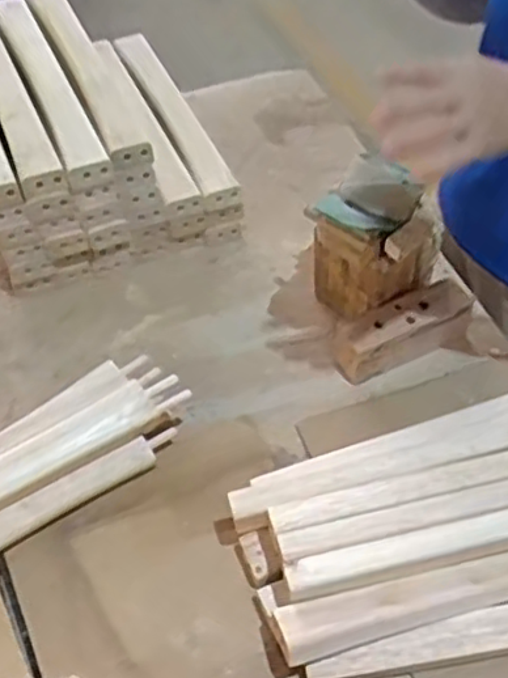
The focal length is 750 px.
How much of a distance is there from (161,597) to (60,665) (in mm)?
108

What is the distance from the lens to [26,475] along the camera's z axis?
0.720m

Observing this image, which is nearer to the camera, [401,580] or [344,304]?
[401,580]

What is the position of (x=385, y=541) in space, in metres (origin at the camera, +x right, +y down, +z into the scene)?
(0.119, 0.182, 0.650)

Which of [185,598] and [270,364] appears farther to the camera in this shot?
[270,364]

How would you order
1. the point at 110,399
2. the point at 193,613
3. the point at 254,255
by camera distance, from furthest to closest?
1. the point at 254,255
2. the point at 110,399
3. the point at 193,613

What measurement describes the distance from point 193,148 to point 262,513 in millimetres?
503

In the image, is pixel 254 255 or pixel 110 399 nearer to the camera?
pixel 110 399

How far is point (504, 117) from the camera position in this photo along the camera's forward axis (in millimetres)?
573

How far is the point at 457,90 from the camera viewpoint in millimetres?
596

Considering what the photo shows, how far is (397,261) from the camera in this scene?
80.4 centimetres

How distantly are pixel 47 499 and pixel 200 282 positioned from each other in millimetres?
343

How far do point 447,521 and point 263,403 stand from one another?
0.258 metres

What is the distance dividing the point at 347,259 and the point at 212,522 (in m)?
0.314

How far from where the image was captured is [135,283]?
3.097 feet

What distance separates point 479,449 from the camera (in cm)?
70.4

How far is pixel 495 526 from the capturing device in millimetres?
661

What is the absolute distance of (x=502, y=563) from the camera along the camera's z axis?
2.147 feet

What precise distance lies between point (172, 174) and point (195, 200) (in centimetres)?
5.9

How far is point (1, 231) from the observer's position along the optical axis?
86.4 centimetres

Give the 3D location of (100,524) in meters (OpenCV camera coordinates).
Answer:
(-0.152, 0.184, 0.727)

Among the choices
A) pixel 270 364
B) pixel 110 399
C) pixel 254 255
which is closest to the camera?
pixel 110 399

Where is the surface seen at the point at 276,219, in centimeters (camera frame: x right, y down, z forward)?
(3.2, -15.7, 104.6)
